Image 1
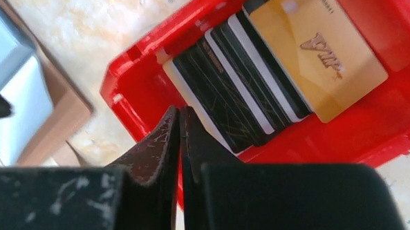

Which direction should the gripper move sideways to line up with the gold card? Right.
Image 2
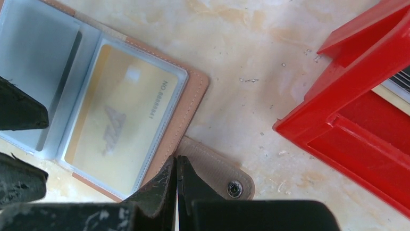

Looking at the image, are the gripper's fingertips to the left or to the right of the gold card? Right.
